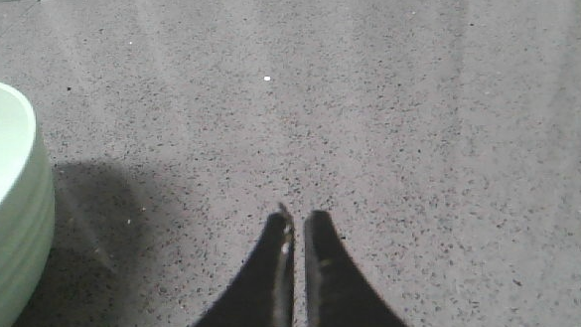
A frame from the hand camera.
> If I wanted my jaws lined up with the bowl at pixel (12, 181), how far would I slide sideways? In cm, please. Return JSON. Use signs: + is right.
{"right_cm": -11}
> What's the forward offset of the bowl from the fingertips along the tool axis? In cm, please. Return JSON.
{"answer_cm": 8}
